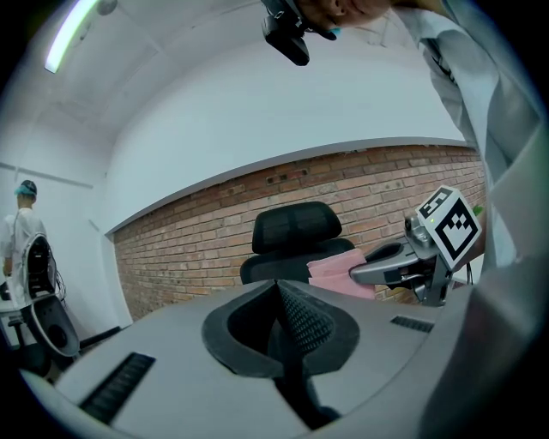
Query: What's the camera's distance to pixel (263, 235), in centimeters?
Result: About 50.4 cm.
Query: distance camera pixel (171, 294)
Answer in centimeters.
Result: About 81.4 cm.
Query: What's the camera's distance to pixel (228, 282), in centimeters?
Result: About 72.3 cm.
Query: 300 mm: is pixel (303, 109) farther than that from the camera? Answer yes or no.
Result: Yes.
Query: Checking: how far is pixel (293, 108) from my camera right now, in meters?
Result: About 0.601 m.
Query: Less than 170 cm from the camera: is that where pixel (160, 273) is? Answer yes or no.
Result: Yes.
